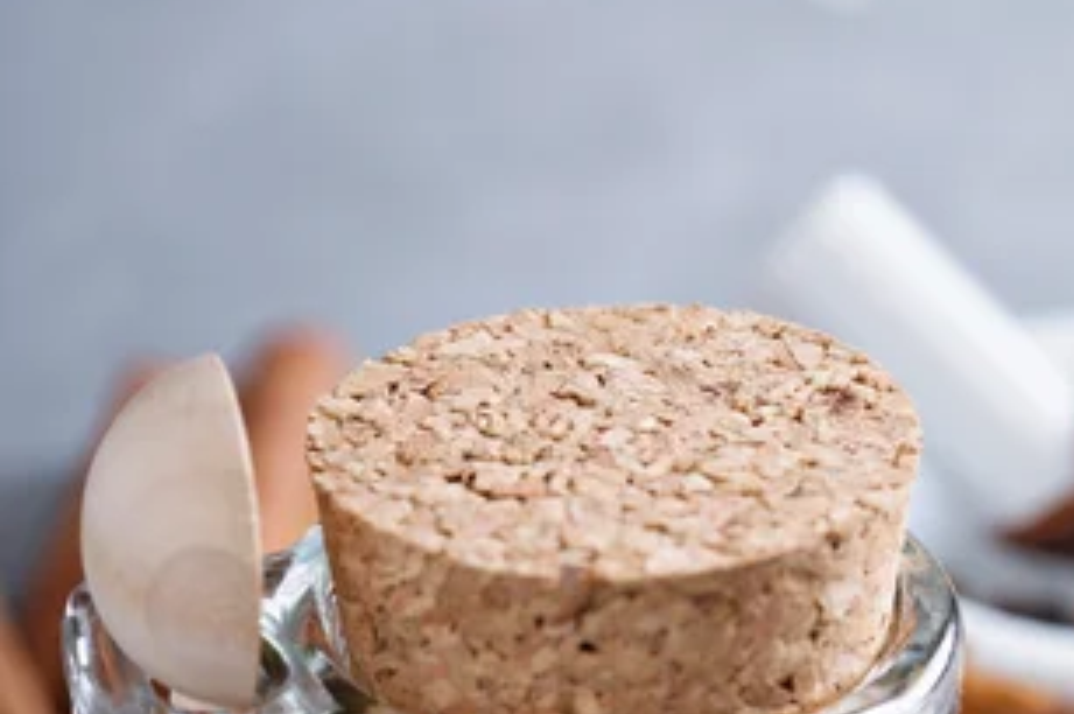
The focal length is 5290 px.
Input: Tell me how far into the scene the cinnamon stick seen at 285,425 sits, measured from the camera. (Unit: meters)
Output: 0.623 m
